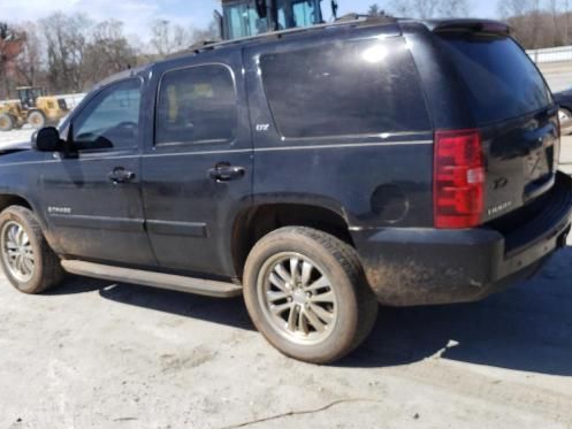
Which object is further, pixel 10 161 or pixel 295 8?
pixel 295 8

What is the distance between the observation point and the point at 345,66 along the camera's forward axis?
131 inches

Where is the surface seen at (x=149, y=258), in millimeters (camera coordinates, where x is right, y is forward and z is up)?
(-1004, 4386, -321)

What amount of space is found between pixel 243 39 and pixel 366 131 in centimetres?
120

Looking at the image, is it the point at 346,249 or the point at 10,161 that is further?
the point at 10,161

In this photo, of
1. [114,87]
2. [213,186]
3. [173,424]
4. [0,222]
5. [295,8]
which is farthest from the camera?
[295,8]

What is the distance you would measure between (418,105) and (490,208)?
653mm

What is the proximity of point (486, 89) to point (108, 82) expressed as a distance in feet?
9.18

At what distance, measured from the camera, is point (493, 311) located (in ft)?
13.9

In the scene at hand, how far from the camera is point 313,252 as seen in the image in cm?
346

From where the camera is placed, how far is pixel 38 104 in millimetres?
30971

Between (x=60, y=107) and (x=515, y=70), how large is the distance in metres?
30.6

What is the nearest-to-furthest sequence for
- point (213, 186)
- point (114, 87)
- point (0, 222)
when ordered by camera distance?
point (213, 186) → point (114, 87) → point (0, 222)

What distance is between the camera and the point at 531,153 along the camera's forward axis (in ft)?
11.5

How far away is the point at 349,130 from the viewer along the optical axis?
10.8 feet

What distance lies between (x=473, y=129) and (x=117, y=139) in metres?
2.62

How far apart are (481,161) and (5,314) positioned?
3.97 meters

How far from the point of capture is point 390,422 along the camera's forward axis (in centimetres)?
301

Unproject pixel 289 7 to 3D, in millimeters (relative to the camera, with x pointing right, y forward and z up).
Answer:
(90, 16325, 5591)

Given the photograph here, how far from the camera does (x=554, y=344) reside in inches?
145

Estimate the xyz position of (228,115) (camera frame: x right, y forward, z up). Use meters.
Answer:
(-0.36, 3.79, 0.62)

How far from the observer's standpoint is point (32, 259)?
5295 millimetres

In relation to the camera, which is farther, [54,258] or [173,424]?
[54,258]
